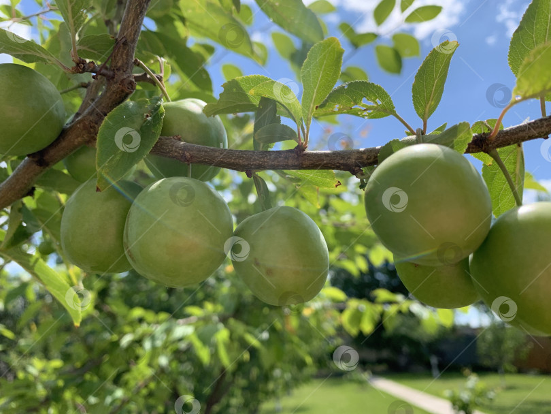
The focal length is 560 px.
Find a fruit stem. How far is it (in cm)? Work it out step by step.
Location: (506, 175)
Opposite edges: (496, 124), (521, 205)
Apparent size = √((521 - 496)² + (205 - 124)²) = 85 px
Actual size ≈ 2.7 cm
Distance = focal length · actual size / apparent size = 560 · 2.7 / 85 = 17.8 cm
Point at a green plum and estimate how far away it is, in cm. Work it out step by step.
Location: (428, 205)
Opposite edges: (375, 171), (483, 239)
Apparent size = √((483 - 375)² + (239 - 171)²) = 128 px
Actual size ≈ 3.7 cm
Distance = focal length · actual size / apparent size = 560 · 3.7 / 128 = 16.2 cm
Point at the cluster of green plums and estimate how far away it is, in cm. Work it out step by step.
Location: (190, 223)
Opposite edges: (73, 193), (326, 262)
Apparent size = √((326 - 73)² + (262 - 193)²) = 262 px
Actual size ≈ 8.8 cm
Distance = focal length · actual size / apparent size = 560 · 8.8 / 262 = 18.8 cm
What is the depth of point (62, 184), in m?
0.241
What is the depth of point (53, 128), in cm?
20.8
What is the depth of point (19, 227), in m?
0.254
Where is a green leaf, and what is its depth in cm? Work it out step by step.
Location: (320, 75)
Opposite edges: (306, 130), (332, 37)
Apparent size = √((332 - 306)² + (130 - 37)²) = 97 px
Actual size ≈ 3.3 cm
Distance = focal length · actual size / apparent size = 560 · 3.3 / 97 = 19.1 cm
